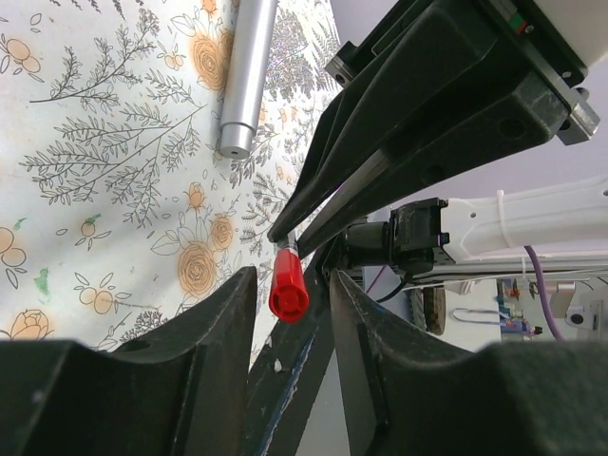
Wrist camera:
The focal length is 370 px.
(1) my fingertips and the red cap, less than 2 cm apart? (Y/N)
Solution: N
